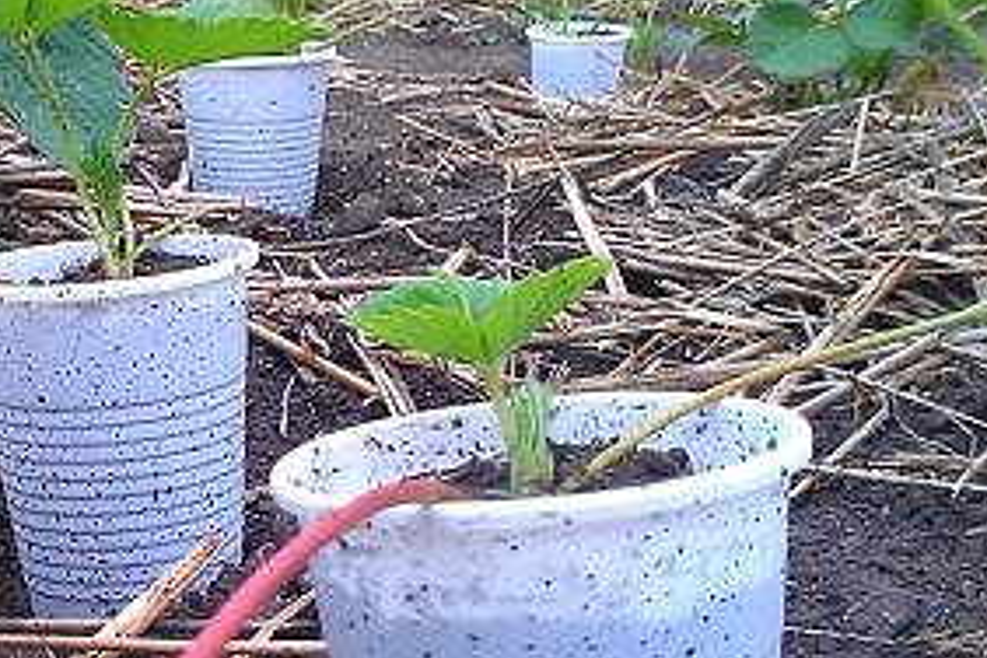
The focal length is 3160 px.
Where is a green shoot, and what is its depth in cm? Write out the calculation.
Position in the image: (488, 344)
Opposite edges: (428, 278), (554, 477)
Size in pixels = sqrt((554 - 428)^2 + (477 - 278)^2) = 236 px
Real size ≈ 3.7 cm
Depth = focal length * real size / size in pixels = 3160 * 3.7 / 236 = 49.5 cm
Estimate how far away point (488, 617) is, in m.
0.47
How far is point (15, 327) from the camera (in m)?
0.67
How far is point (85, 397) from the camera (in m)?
0.67
